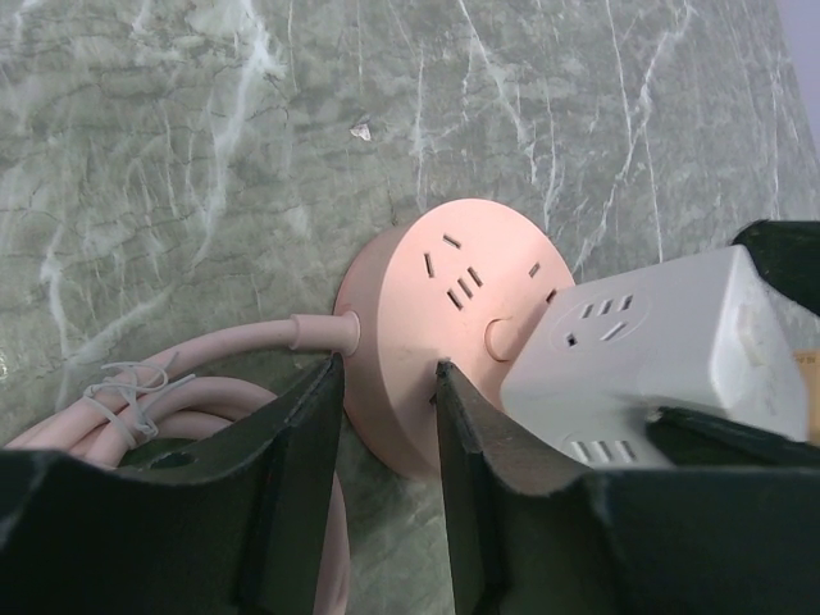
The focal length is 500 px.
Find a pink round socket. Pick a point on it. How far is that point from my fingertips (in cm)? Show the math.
Where the fingertips would meet: at (388, 370), depth ≈ 14.9 cm
Pink round socket: at (454, 285), depth ≈ 16.2 cm
Ahead = object depth - fingertip depth = 16.2 - 14.9 = 1.3 cm
Right of the fingertips ≈ 2.1 cm
Down from the fingertips ≈ -2.6 cm
Distance = sqrt(ahead^2 + right^2 + down^2) = sqrt(1.3^2 + 2.1^2 + (-2.6)^2) = 3.6 cm
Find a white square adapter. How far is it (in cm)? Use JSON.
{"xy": [682, 332], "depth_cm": 11.9}
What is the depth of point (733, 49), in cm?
44.2
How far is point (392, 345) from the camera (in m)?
0.146
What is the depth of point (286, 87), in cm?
17.1
